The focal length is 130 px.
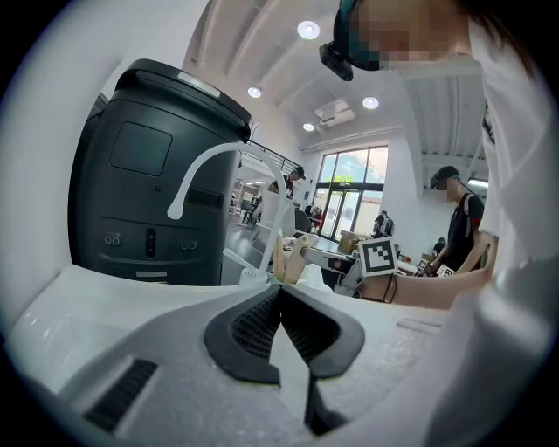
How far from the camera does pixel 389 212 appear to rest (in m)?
3.41

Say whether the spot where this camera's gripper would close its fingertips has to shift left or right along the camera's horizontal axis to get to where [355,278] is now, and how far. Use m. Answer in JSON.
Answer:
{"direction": "right", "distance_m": 0.130}

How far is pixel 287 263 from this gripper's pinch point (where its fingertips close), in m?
0.21

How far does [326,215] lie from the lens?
5640 mm

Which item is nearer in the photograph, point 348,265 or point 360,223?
point 348,265

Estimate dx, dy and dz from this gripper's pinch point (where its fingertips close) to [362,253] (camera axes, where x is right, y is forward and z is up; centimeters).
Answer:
(14.1, 9.8, -0.6)

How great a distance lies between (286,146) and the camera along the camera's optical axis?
5.82 m

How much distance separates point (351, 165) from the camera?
191.77 inches

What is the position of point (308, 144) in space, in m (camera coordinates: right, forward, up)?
(1.492, 6.008, 3.794)

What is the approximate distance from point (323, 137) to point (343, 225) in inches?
160.58

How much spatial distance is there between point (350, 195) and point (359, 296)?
216.06 inches

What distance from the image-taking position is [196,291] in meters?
0.26

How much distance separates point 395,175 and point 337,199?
2.40 m

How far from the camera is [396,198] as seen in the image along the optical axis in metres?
3.26

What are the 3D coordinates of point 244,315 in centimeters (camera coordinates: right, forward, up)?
(-1.9, 6.5, -5.5)

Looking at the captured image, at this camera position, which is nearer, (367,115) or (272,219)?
(272,219)

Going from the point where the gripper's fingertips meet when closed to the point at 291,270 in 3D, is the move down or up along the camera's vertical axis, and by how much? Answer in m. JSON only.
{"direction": "down", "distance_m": 0.069}

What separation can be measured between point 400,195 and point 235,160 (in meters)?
4.77

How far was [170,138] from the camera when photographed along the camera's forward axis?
0.878 feet

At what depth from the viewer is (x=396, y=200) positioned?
3254 mm

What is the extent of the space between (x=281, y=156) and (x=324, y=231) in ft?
12.98

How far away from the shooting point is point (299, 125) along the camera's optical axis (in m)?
5.44

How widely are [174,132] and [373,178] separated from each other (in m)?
5.53

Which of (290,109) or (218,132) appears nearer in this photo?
(218,132)

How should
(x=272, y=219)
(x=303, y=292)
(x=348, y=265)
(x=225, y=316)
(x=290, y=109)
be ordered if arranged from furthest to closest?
(x=290, y=109)
(x=272, y=219)
(x=348, y=265)
(x=303, y=292)
(x=225, y=316)

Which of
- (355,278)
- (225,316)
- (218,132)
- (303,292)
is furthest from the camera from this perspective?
(218,132)

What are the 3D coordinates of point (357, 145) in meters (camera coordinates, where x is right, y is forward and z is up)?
(3.111, 4.366, 2.963)
